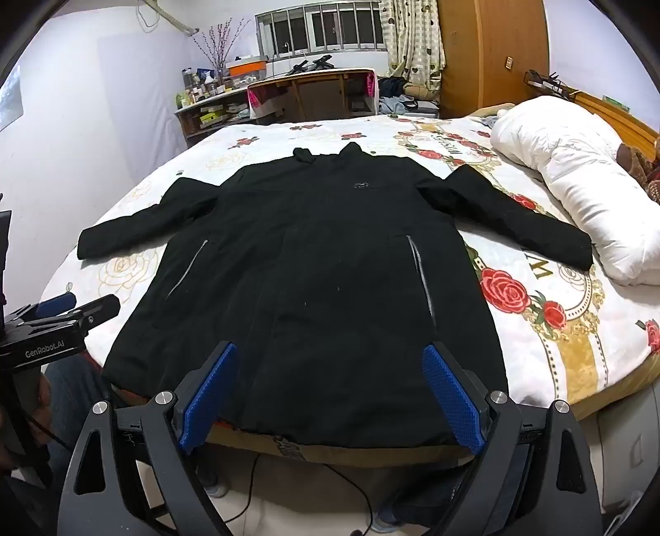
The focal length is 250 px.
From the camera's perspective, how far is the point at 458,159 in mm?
697

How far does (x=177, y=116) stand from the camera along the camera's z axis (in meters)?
1.501

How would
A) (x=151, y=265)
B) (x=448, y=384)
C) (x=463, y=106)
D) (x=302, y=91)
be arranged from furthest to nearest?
(x=302, y=91) → (x=463, y=106) → (x=151, y=265) → (x=448, y=384)

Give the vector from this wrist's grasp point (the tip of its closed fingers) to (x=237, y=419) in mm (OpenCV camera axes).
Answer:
(-86, 97, 70)

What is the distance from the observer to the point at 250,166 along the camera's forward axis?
61.3cm

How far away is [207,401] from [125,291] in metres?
0.482

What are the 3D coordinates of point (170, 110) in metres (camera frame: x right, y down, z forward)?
(-1.256, -1.331, 1.403)

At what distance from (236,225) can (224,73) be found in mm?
2092

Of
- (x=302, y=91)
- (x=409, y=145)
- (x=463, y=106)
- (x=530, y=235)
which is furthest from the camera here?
(x=302, y=91)

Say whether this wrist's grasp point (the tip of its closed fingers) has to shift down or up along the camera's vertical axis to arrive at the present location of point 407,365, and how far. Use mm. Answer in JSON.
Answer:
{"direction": "down", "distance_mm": 52}

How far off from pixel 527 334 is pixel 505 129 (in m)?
0.797

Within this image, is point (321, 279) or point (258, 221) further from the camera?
point (258, 221)

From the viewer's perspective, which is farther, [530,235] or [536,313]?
[530,235]

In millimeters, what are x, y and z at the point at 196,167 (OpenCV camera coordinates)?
(-507, -421, 816)

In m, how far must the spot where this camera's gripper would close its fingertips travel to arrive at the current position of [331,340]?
0.137

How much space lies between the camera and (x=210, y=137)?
108.9 cm

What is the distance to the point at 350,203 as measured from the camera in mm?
458

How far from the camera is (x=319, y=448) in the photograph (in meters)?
0.245

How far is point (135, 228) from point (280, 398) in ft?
1.809

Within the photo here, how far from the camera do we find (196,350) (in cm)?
27.0

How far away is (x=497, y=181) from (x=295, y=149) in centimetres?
60.5

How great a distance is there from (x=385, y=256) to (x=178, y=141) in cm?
210.2

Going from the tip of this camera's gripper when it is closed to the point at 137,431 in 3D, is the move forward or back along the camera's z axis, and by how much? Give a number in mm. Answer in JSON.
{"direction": "back", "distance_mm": 77}

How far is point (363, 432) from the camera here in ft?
0.640

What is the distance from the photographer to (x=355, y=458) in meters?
0.247

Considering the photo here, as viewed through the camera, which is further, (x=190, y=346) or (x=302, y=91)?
(x=302, y=91)

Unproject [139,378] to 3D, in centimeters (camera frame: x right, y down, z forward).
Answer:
(-24.4, 13.1, 24.0)
